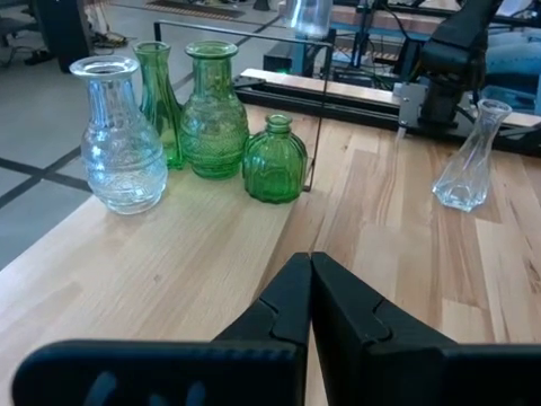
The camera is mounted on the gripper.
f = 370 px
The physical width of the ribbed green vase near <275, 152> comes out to 0.064 metres.
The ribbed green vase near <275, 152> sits 0.360 metres from the camera.
